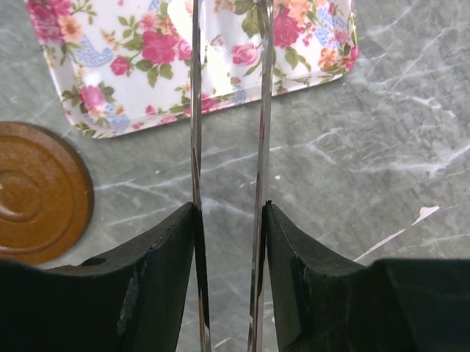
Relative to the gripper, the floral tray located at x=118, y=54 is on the left.
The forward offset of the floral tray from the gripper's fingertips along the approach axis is 117 mm.
